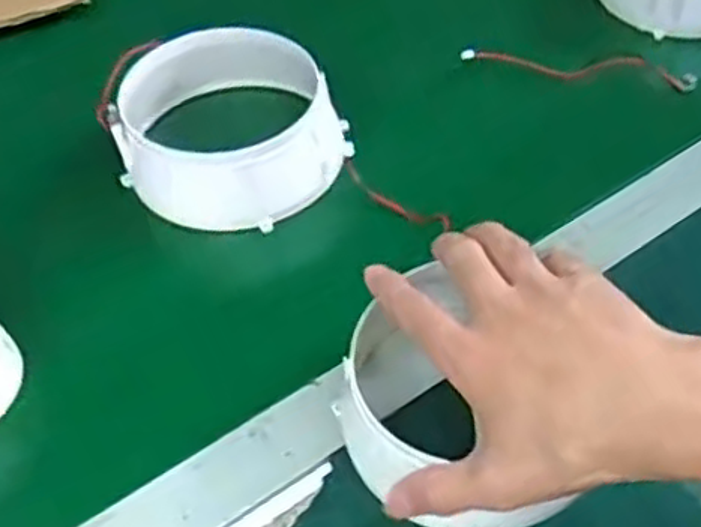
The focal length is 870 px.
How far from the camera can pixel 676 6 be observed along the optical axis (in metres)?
0.599

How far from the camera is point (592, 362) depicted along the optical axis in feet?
0.989

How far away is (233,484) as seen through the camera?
408 mm

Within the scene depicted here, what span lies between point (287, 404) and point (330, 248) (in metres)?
0.165

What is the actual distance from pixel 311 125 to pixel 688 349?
0.922 ft

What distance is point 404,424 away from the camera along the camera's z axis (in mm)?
357

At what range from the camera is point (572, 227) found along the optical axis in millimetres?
487

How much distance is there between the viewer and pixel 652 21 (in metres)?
0.608

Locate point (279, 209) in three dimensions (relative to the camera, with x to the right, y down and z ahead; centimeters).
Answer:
(-3.7, -3.0, 51.8)

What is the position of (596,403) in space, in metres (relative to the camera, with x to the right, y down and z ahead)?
(0.087, 0.049, 0.295)

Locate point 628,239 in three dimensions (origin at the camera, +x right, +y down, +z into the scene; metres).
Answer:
(0.158, -0.014, 0.477)

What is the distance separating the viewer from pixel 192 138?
574 millimetres

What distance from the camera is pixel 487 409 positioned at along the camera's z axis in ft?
1.063

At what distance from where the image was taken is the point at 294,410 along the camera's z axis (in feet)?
1.395

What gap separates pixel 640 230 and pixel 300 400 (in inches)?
8.39

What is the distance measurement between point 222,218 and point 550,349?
25.4 cm
